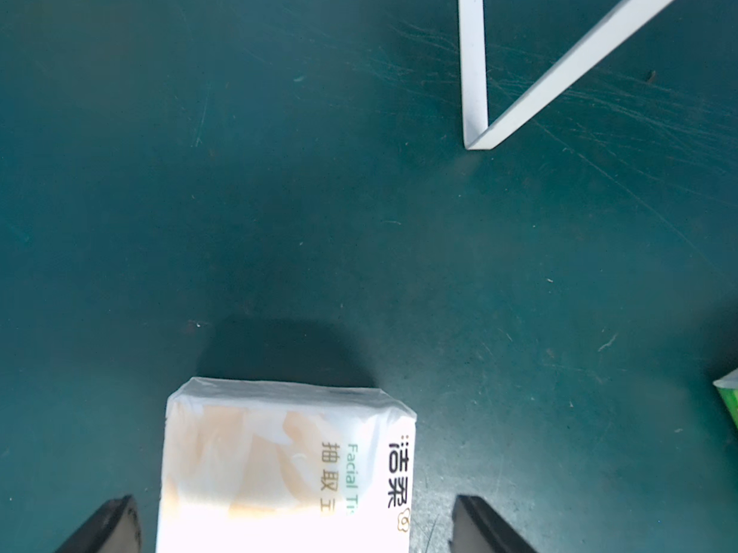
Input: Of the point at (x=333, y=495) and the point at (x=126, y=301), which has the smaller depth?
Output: the point at (x=333, y=495)
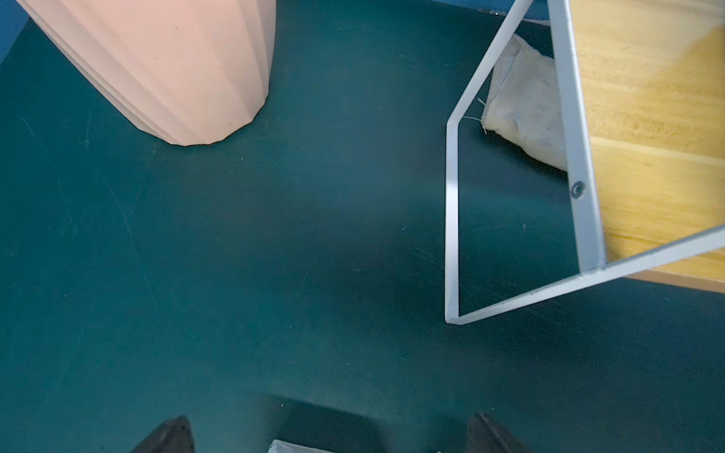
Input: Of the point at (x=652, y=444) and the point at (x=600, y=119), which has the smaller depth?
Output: the point at (x=600, y=119)
